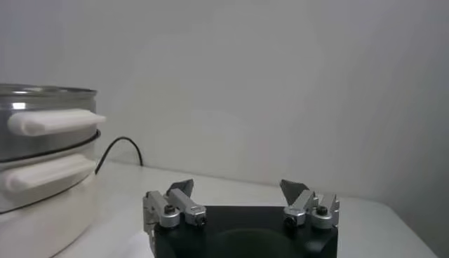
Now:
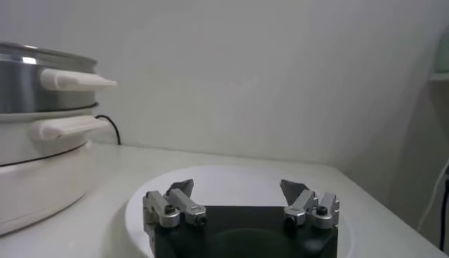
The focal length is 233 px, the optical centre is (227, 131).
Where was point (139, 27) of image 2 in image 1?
[159, 45]
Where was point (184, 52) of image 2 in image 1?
[204, 69]
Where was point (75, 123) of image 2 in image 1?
[53, 169]
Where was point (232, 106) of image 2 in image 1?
[257, 127]
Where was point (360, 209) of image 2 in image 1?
out of view
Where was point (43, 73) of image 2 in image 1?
[10, 120]
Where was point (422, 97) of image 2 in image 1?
out of view
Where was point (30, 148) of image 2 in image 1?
[2, 199]
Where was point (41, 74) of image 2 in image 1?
[8, 121]
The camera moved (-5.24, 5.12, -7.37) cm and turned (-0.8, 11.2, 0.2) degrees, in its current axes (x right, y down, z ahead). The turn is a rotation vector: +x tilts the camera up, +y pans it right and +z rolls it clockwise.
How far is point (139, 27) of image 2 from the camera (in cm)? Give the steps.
Same point in image 1: (159, 45)
Lens distortion: small
Without the rotation = (159, 45) rotated by (0.8, -11.2, -0.2) degrees = (105, 34)
Parallax in x = 105 - 139 = -34 px
Pixels from centre = 105 - 227 = -122 px
Depth = (focal length × move right - pixels from centre × move ahead) / parallax = (233 × (-5.24) - (-122) × (-7.37)) / (-34) = (-1220.92 - 899.14) / (-34) = -2120.06 / (-34) = 62.4 cm
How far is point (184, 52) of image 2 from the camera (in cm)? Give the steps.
Same point in image 1: (204, 69)
Lens distortion: small
Without the rotation = (204, 69) rotated by (0.8, -11.2, -0.2) degrees = (156, 63)
Parallax in x = 156 - 184 = -28 px
Pixels from centre = 156 - 227 = -71 px
Depth = (focal length × move right - pixels from centre × move ahead) / parallax = (233 × (-5.24) - (-71) × (-7.37)) / (-28) = (-1220.92 - 523.27) / (-28) = -1744.19 / (-28) = 62.3 cm
